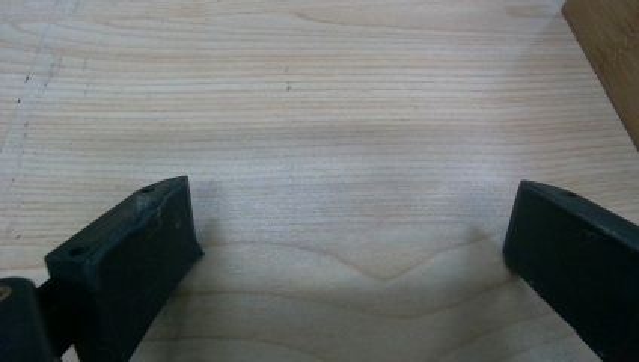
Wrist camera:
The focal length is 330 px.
closest between the spot at pixel [127, 306] and the spot at pixel [579, 106]: spot at pixel [127, 306]
the spot at pixel [433, 222] distance from viewpoint (cm): 10.8
camera-to-spot at pixel [73, 205] distance (cm): 10.8
the spot at pixel [162, 130] depth (cm): 11.8
range the spot at pixel [457, 150] to the spot at pixel [558, 172] (cm): 3.6
